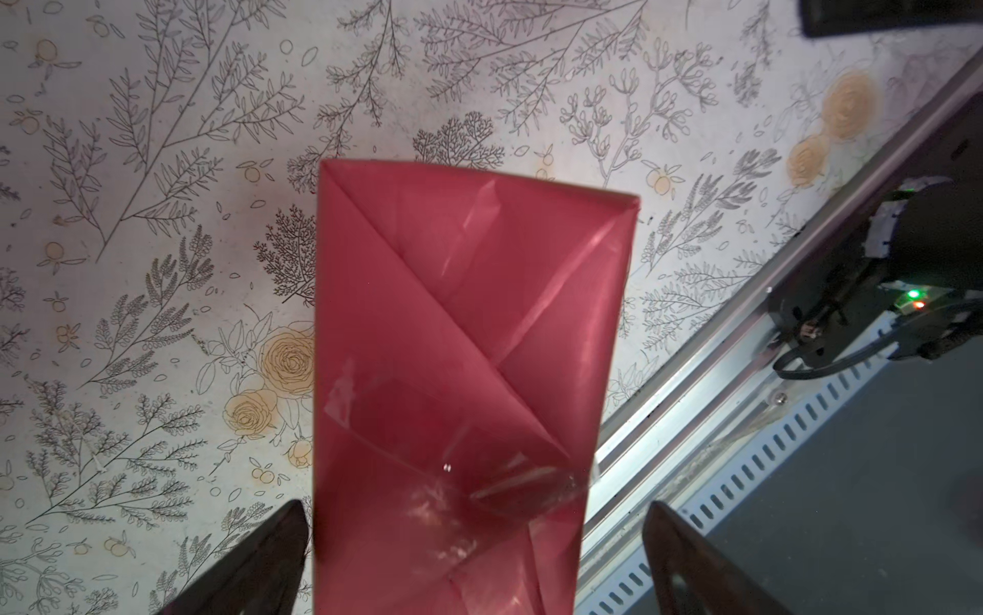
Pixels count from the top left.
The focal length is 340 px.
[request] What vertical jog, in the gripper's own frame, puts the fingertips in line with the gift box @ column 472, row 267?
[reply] Up: 63 millimetres
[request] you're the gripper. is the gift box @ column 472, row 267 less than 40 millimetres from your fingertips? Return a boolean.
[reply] False
